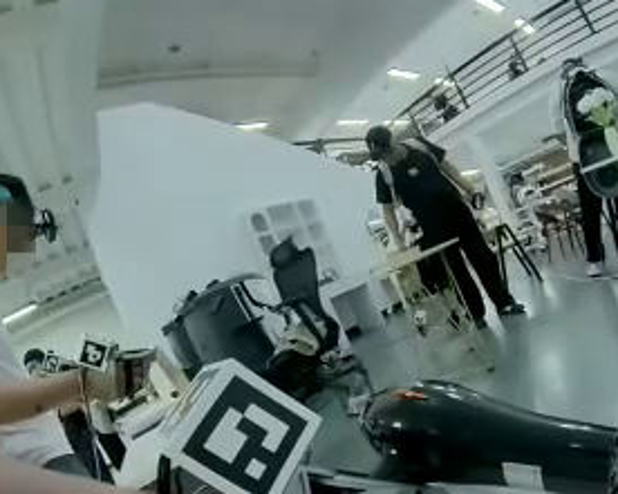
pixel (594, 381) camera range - 82 cm
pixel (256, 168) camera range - 429 cm
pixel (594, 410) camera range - 69 cm
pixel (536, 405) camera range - 91 cm
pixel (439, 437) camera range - 20 cm
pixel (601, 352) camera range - 96 cm
